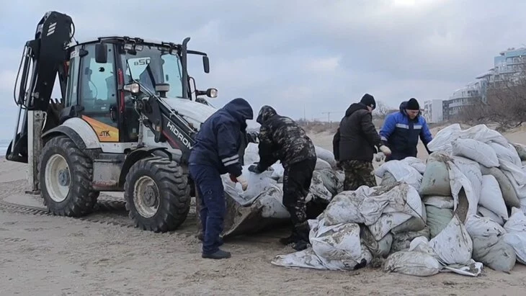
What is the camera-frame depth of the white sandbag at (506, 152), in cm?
593.0
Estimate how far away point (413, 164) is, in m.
6.189
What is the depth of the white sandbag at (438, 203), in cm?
554.3
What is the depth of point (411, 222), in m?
5.285
